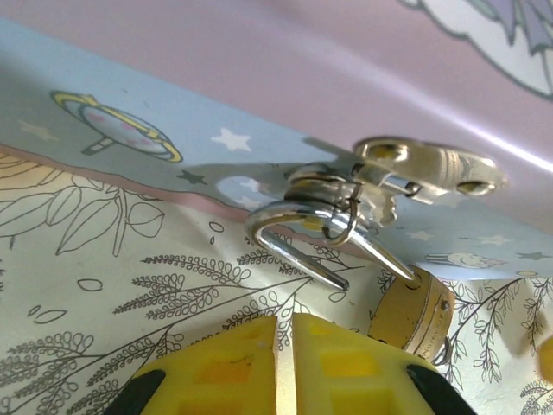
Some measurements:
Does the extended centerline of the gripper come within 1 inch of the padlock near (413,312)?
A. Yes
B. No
B
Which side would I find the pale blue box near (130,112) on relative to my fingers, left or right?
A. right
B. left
B
